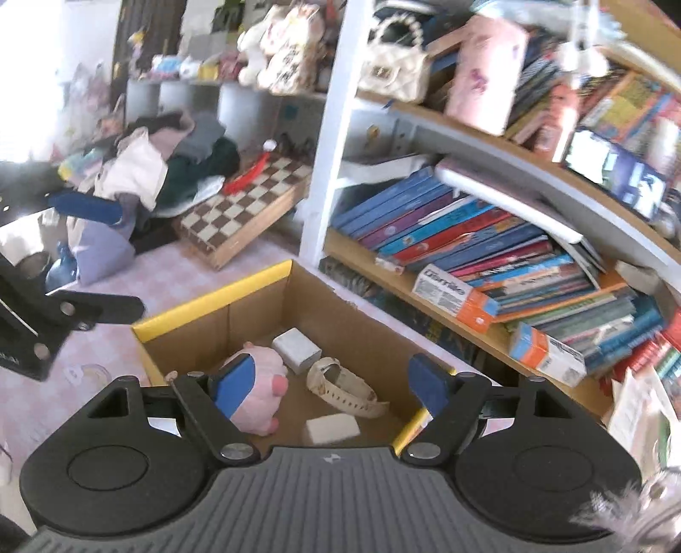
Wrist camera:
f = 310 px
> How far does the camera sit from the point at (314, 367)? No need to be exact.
about 0.36 metres
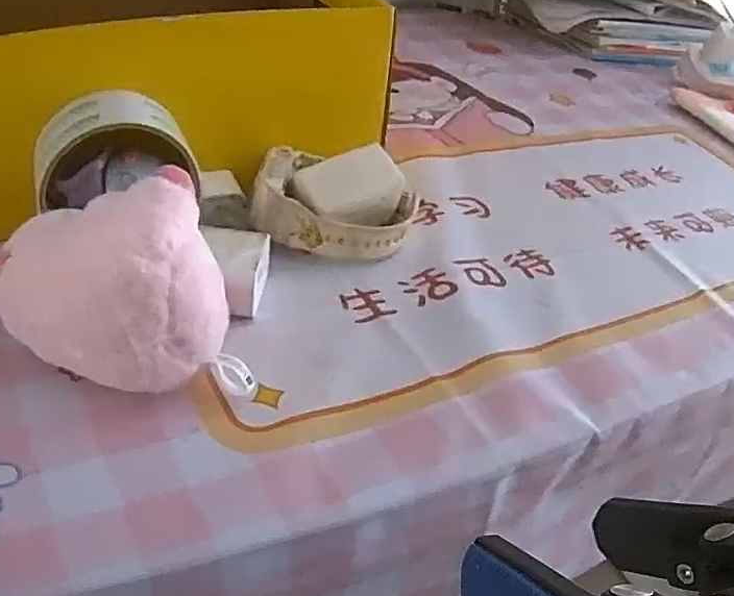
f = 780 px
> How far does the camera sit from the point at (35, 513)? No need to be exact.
about 0.26 metres
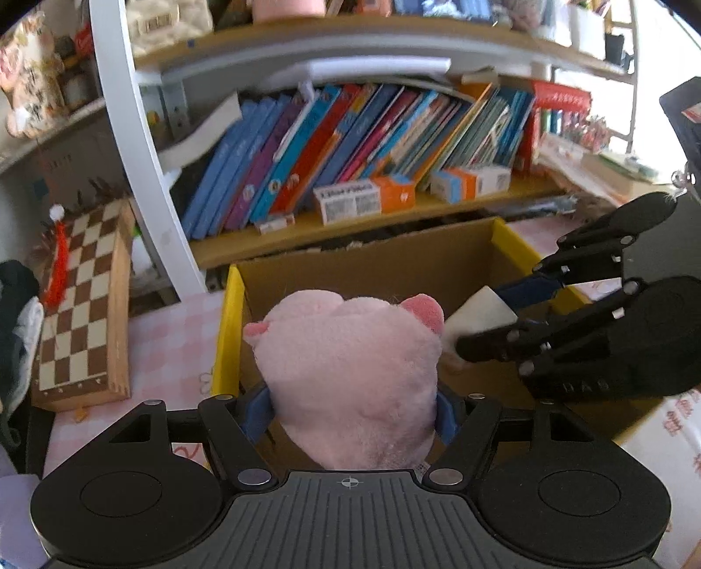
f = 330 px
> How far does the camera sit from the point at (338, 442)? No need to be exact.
about 0.11 metres
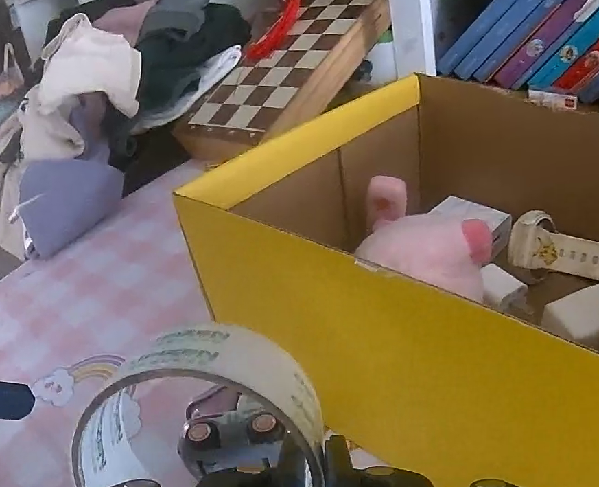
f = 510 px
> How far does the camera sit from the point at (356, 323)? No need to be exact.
about 0.18 metres
